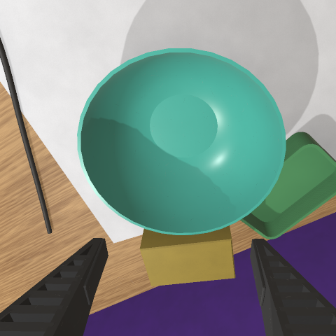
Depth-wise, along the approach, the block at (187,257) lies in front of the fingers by 11.0 cm.
